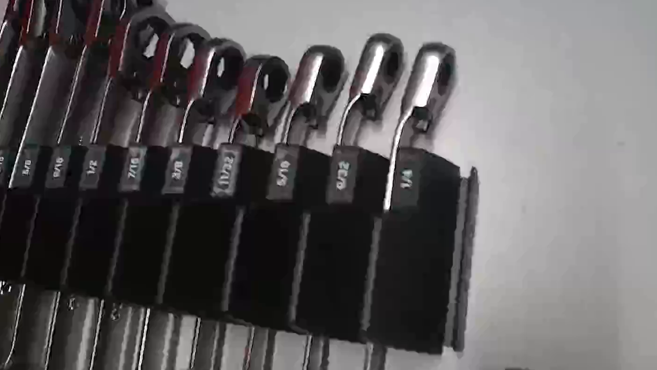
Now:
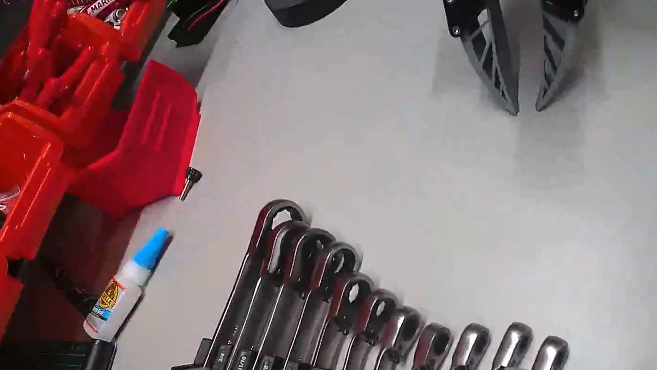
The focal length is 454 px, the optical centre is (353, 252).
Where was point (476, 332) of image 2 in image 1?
[321, 54]
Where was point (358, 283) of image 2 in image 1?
[151, 24]
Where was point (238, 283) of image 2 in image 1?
out of view
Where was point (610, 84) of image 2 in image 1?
out of view
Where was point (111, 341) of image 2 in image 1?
out of view
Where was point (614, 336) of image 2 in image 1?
[512, 47]
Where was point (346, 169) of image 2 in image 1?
out of view
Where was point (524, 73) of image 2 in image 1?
out of view
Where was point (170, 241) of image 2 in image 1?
out of view
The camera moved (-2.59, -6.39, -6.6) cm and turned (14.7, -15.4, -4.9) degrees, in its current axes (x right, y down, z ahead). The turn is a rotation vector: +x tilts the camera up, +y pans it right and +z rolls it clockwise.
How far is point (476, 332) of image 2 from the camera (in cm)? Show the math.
Same point in image 1: (321, 54)
Lens distortion: small
With the camera's turn undone = (321, 54) rotated by (-14.7, 15.4, 4.9) degrees = (454, 182)
Shift in y = 182 - 332 = -150 px
Pixels from centre = 182 - 252 = -70 px
Depth = (focal length × move down - pixels from centre × move ahead) / shift = (454 × (-6.39) - (-70) × (-6.6)) / (-150) = (-2901.06 - 462) / (-150) = -3363.06 / (-150) = 22.4 cm
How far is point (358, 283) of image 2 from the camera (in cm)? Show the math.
Same point in image 1: (151, 24)
Lens distortion: too large to triangulate
Depth by eye ≈ 26.1 cm
